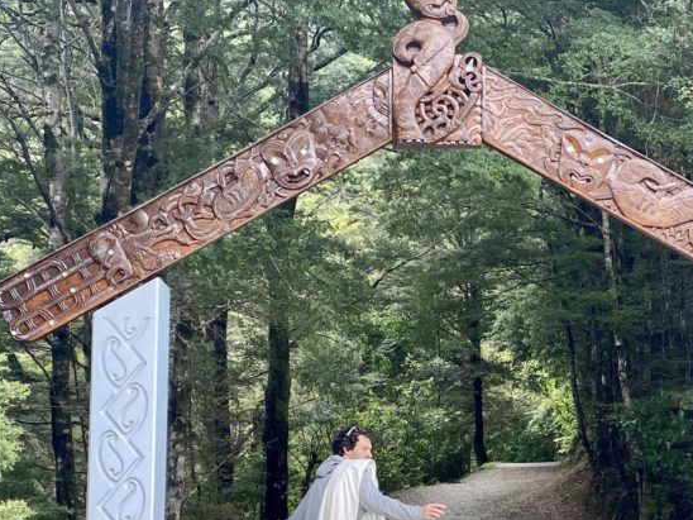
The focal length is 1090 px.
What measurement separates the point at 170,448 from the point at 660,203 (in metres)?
6.10

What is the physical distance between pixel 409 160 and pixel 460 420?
12004 millimetres

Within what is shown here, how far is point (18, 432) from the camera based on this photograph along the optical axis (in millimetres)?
7043

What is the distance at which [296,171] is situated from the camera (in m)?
5.68

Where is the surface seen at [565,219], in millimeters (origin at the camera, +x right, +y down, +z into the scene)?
(2986, -555, 14794)

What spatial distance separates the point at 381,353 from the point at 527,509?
7.21m

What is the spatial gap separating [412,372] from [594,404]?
27.0 feet

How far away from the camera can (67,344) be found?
1064 centimetres

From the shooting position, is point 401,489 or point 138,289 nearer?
point 138,289

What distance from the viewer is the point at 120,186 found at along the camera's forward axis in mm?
9685

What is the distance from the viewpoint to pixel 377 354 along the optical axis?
2435 cm

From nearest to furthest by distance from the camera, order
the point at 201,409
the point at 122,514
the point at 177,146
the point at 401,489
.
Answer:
the point at 122,514 < the point at 177,146 < the point at 201,409 < the point at 401,489

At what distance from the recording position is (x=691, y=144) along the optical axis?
9617 millimetres

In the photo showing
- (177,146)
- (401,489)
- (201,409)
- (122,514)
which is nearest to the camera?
(122,514)

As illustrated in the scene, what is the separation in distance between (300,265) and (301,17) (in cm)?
246

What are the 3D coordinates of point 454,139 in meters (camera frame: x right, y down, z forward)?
(0.55, -0.61, 5.61)

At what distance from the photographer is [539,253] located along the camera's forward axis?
51.0ft

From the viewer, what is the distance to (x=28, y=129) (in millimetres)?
13883

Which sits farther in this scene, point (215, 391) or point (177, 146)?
point (215, 391)

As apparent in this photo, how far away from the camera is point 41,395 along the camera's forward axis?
12.5 metres

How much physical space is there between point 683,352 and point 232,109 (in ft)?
21.1

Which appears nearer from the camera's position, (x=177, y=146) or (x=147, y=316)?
(x=147, y=316)

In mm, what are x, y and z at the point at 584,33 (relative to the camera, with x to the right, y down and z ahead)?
(2303, -2182, 10593)
